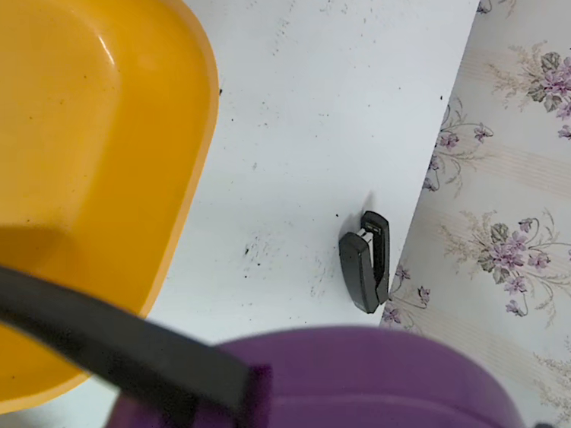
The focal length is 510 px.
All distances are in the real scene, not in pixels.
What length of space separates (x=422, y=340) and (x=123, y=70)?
23.0 centimetres

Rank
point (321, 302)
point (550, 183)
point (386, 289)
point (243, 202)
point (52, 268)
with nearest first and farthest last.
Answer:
point (52, 268)
point (243, 202)
point (321, 302)
point (386, 289)
point (550, 183)

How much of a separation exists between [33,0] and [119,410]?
8.26 inches

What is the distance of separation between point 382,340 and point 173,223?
18.6 centimetres

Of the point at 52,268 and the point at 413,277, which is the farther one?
the point at 413,277

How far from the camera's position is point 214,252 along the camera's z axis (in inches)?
14.68

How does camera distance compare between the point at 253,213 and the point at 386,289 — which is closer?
the point at 253,213

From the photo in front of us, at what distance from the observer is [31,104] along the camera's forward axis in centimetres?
24.5

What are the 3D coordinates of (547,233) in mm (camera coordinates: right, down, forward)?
(320, 22, 593)

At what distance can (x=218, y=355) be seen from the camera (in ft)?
0.233

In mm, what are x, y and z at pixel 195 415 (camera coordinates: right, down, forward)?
(-11, 23, 68)

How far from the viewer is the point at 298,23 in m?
0.357

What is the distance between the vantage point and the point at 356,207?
0.503 m

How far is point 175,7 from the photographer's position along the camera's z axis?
0.204 meters

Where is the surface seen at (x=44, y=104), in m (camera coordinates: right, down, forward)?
(-0.109, -0.049, 0.249)

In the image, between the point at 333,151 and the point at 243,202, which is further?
the point at 333,151

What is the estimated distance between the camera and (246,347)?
74mm

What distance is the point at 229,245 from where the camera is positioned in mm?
383

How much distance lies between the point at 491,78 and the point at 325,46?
352 millimetres

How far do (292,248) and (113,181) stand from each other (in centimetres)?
20.4

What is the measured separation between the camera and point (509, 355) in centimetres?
61.7

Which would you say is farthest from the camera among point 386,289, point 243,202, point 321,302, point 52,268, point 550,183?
point 550,183

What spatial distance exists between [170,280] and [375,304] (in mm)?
263
